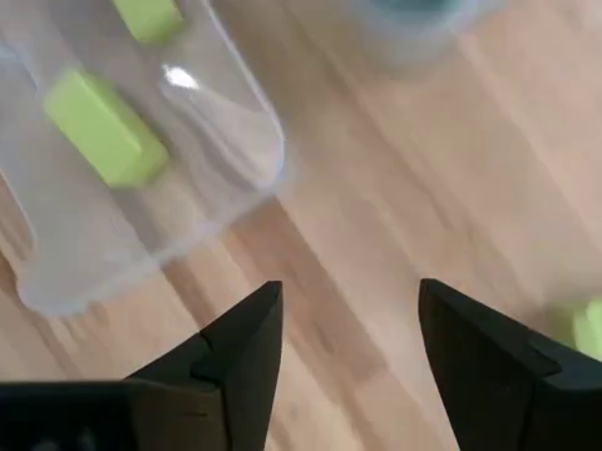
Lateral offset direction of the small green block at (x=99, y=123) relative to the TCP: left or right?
left
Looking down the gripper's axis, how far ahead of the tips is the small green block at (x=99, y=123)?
12.9 cm
